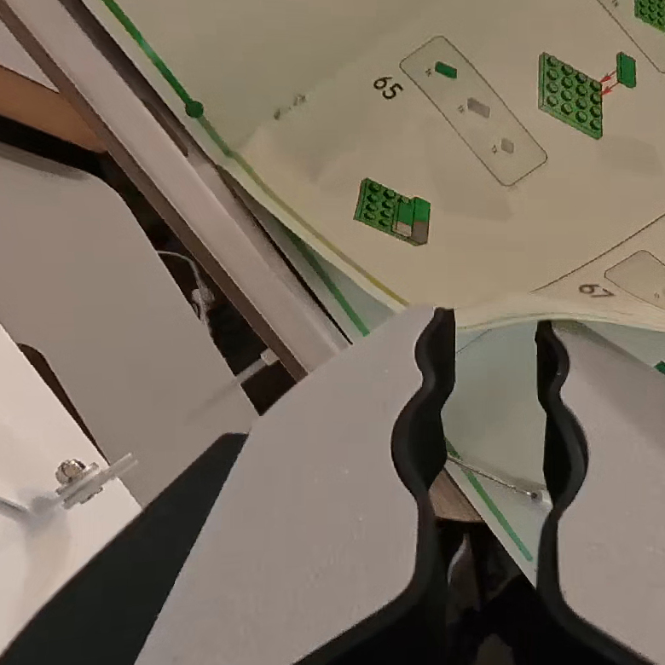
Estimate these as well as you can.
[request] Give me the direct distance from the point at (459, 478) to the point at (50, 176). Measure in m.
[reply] 0.39 m
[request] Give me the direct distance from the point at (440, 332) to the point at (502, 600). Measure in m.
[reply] 2.26 m
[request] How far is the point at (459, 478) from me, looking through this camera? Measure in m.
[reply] 0.22 m
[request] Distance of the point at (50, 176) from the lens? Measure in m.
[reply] 0.51 m
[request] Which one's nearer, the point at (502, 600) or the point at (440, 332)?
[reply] the point at (440, 332)
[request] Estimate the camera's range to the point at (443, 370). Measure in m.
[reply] 0.12 m
